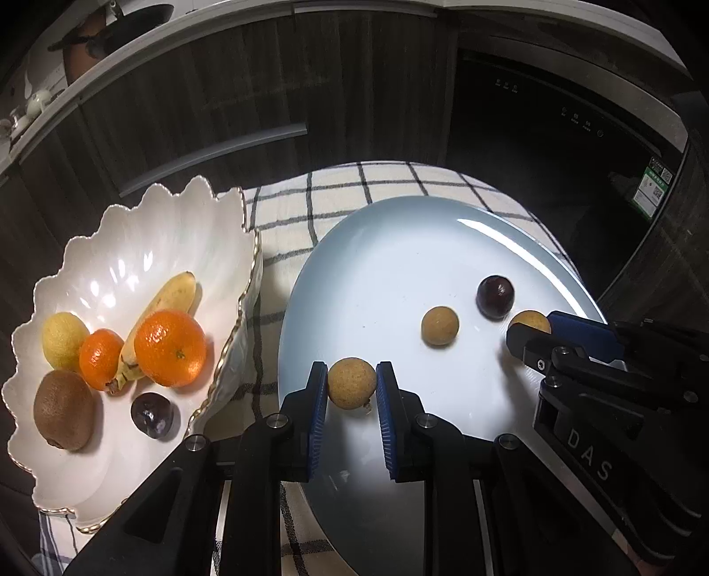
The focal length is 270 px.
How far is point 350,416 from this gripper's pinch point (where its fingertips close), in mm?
31

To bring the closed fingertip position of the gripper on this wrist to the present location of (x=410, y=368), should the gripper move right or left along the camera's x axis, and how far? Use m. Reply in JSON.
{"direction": "right", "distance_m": 0.036}

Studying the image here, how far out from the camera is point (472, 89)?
475mm

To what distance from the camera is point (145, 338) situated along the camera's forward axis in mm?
125

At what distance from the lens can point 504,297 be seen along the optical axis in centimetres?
15.9

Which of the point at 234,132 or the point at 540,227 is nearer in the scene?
the point at 540,227

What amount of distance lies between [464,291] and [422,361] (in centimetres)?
6.5

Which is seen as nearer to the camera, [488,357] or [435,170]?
[488,357]

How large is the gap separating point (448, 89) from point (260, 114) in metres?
0.51

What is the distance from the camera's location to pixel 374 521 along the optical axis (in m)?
0.10

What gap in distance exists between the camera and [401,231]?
22.1 cm

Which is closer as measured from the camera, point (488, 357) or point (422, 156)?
point (488, 357)

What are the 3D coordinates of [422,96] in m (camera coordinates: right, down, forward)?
(0.200, -0.570, 0.585)

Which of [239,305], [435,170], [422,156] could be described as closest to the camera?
[239,305]

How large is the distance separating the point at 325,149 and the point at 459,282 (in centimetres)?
64.7

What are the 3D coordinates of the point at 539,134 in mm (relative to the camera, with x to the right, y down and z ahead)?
(414, -368, 409)

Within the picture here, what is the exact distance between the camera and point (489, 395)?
0.472 feet

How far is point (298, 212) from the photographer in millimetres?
260

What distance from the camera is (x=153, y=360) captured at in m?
0.12

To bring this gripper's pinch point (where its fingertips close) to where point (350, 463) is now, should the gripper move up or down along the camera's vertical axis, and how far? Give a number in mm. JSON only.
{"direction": "down", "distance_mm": 50}

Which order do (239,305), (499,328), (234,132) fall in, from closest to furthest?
(239,305) → (499,328) → (234,132)

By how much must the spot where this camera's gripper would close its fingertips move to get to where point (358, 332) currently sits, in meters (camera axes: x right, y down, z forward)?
(0.005, -0.014, 0.044)

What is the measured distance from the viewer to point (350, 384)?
0.11 metres

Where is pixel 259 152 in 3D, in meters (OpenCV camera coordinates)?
(-0.247, -0.399, 0.628)

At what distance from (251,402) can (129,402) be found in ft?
0.34

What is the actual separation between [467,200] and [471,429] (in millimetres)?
232

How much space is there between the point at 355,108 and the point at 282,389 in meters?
0.72
